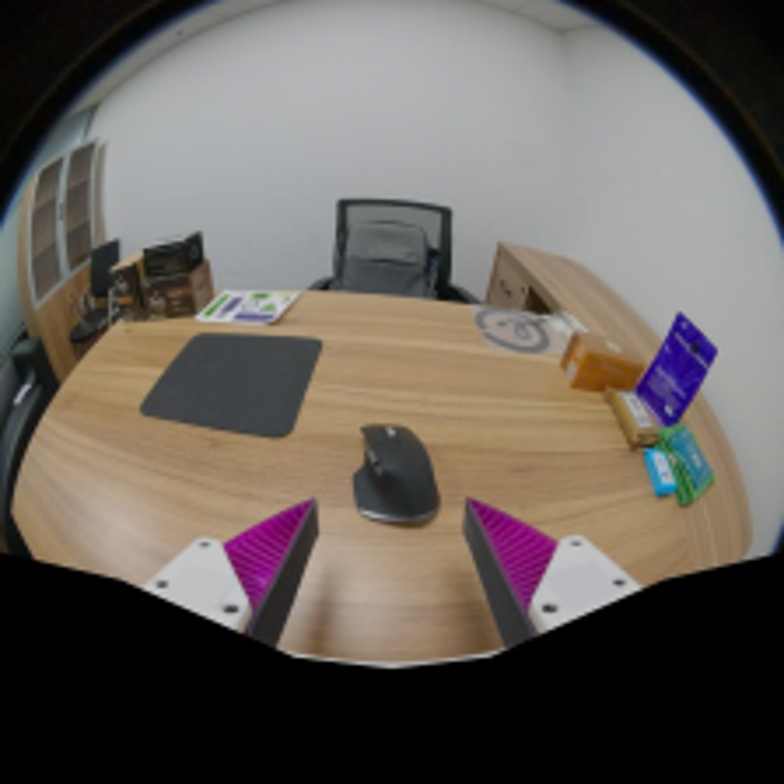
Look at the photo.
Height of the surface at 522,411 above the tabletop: 0 mm
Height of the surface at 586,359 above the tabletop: 59 mm
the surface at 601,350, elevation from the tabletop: 76 mm
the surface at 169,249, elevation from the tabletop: 156 mm
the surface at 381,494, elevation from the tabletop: 17 mm
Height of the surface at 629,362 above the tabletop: 72 mm
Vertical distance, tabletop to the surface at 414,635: 0 mm
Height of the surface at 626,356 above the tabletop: 77 mm
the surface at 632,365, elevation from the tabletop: 68 mm
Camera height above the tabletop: 277 mm
